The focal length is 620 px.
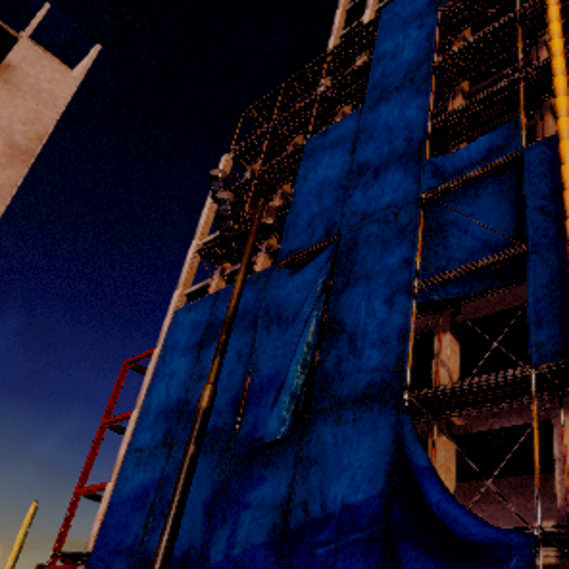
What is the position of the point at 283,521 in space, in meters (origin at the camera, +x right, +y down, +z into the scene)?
(0.05, 7.28, 19.02)

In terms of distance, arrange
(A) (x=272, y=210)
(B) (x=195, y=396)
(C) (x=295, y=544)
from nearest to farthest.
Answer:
(A) (x=272, y=210) → (C) (x=295, y=544) → (B) (x=195, y=396)

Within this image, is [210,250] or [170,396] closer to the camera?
[170,396]

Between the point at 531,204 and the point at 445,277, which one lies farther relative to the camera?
the point at 445,277

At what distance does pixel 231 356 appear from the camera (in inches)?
1038

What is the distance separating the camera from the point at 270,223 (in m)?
16.8

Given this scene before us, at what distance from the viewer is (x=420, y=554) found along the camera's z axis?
1477cm

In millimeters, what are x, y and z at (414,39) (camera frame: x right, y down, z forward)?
(6318, -11784, 29033)

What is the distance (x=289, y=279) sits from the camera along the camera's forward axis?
25.7 meters

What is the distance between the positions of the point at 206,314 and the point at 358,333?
437 inches

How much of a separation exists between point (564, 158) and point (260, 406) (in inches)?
513

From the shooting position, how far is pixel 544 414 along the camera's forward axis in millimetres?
16560

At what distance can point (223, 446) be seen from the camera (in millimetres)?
23405

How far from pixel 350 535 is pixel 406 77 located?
19.9 metres

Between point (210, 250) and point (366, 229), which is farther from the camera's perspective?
point (210, 250)

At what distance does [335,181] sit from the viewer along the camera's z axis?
2757cm

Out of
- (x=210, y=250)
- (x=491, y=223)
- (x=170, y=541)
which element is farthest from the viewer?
(x=210, y=250)

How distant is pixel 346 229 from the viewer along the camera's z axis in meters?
24.8

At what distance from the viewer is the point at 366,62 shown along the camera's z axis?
31838 mm

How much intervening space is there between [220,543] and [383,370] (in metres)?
8.06

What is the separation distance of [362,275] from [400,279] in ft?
6.72

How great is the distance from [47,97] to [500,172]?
31.7 meters

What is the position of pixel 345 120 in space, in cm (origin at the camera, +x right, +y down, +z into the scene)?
(308, -810, 3000)
